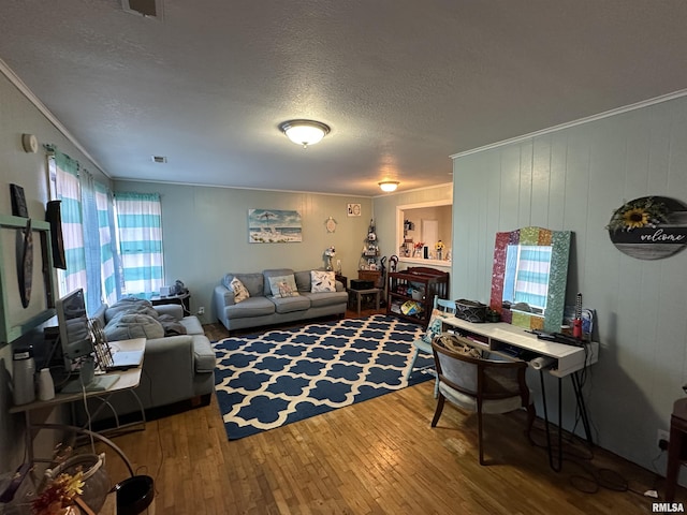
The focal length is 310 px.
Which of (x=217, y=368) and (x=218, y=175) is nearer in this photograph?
(x=217, y=368)

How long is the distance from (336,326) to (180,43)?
4.36 m

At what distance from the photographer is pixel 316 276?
229 inches

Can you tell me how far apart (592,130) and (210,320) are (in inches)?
221

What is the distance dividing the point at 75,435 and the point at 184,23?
2914 mm

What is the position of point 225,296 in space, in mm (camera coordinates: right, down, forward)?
(-1812, 604, 4750)

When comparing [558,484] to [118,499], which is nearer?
[118,499]

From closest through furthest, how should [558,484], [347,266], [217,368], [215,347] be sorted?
[558,484] < [217,368] < [215,347] < [347,266]

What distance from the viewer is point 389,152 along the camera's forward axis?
10.6ft

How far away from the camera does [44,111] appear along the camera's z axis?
210cm

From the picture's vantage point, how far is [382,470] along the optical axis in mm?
2086

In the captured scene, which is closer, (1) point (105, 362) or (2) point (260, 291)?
(1) point (105, 362)

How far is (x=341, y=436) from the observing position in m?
2.44

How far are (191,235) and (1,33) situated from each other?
160 inches

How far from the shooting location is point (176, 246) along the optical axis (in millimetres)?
5070

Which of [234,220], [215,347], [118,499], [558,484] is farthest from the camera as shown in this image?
[234,220]

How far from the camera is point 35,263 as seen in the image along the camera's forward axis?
73.7 inches

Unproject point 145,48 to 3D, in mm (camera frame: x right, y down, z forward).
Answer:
(-921, -971, 1433)

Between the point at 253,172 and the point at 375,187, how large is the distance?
2229 mm

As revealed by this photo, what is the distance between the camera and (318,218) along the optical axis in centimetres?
634

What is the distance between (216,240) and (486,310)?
14.6 feet

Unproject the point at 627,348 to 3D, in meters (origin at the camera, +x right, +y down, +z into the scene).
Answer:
(1.99, 0.64, 2.16)

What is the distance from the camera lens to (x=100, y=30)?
1.30m
